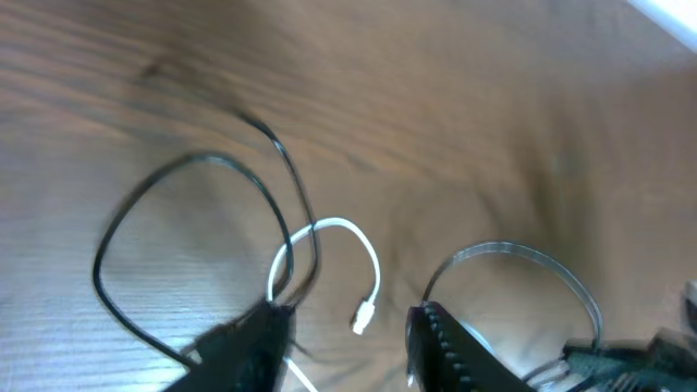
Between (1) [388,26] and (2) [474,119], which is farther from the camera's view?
(2) [474,119]

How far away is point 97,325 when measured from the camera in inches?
9.04

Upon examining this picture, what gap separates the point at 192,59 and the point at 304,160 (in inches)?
4.39

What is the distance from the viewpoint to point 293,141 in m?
0.29

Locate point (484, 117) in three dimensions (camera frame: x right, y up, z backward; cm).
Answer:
(15.3, 9.2, -40.7)

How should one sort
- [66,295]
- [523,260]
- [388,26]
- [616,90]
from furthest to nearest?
1. [616,90]
2. [523,260]
3. [388,26]
4. [66,295]

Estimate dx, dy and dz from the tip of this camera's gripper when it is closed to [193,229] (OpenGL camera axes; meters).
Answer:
(-0.114, 0.010, -0.162)

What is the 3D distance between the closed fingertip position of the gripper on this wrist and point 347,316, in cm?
24.0

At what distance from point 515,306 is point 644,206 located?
0.37 m

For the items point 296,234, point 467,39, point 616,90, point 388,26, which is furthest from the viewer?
point 616,90

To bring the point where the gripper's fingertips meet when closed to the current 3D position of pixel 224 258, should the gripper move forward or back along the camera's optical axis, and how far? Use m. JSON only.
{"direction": "forward", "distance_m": 0.173}

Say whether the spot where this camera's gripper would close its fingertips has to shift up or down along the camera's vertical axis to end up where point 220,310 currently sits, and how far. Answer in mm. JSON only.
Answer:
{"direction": "down", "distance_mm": 53}

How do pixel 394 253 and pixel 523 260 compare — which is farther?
pixel 523 260

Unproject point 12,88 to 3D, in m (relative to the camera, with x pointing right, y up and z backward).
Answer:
(-0.200, 0.064, -0.207)

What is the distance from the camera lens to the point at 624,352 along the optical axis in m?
0.28

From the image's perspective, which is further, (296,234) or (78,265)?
(296,234)

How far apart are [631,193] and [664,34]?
0.31 metres

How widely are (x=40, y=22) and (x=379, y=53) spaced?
24.8cm

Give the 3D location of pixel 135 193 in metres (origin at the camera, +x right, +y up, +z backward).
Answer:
(-0.147, 0.002, -0.238)

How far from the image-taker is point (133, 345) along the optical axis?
0.786 feet

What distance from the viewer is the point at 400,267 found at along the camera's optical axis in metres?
0.35

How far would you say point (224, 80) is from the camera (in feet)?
0.87

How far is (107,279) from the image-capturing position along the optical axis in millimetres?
232

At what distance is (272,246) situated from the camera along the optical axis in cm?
28.7

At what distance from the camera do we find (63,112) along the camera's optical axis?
219 mm

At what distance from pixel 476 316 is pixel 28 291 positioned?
0.40m

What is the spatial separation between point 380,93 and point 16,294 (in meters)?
0.30
